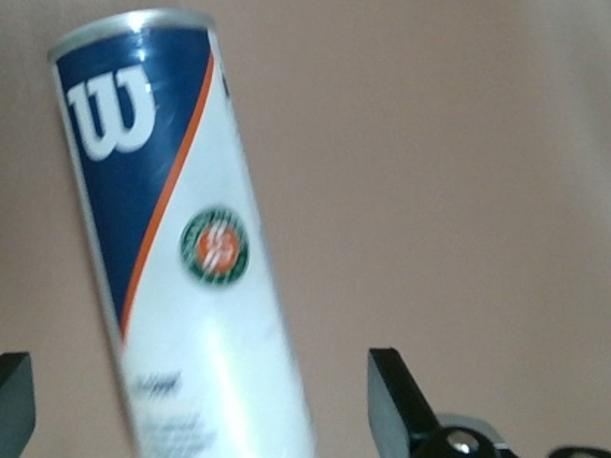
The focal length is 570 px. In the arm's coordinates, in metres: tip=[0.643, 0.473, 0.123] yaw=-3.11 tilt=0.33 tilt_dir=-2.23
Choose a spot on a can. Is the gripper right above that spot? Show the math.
Can: at (186, 267)
Spot straight below the gripper: (188, 340)
Gap right in the image ≈ 0.000 m
Gap up in the image ≈ 0.024 m
Image right, in the arm's axes = (cos(yaw), sin(yaw)) = (cos(-3.11), sin(-3.11)) = (-1.000, -0.032)
Image up, in the arm's axes = (-sin(yaw), cos(yaw)) = (0.032, -1.000)
Move = gap right × image right + gap up × image up = 0.000 × (-1.000, -0.032) + 0.024 × (0.032, -1.000) = (0.001, -0.024) m
Goal = tip + move = (0.643, 0.473) + (0.001, -0.024) = (0.644, 0.449) m
Length of the move = √(0.001² + (-0.024)²) = 0.024 m
Lined up (within 0.02 m)? 0.024 ≥ 0.02, so no
